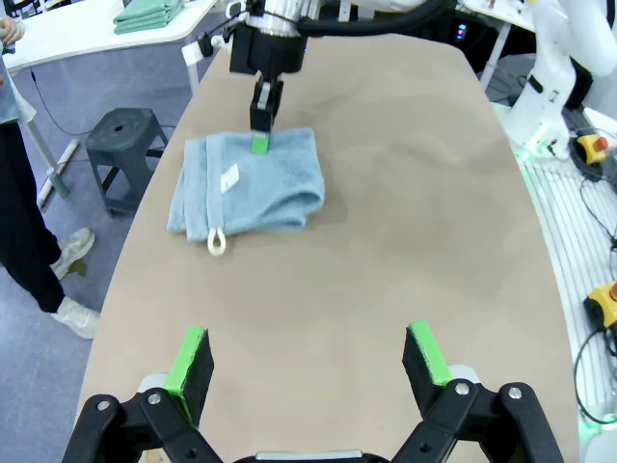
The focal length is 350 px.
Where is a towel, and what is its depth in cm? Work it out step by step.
Position in the image: (232, 190)
Opposite edges: (171, 203), (321, 173)
Apparent size = sqrt((321 - 171)^2 + (203 - 173)^2) = 153 px
Real size ≈ 20.3 cm
Distance from the camera = focal length * real size / apparent size = 350 * 20.3 / 153 = 46.4 cm
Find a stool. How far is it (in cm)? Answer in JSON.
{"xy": [119, 144], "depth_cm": 117.2}
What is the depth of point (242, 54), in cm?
39.4
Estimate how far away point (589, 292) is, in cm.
56.3
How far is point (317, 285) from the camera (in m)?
0.398
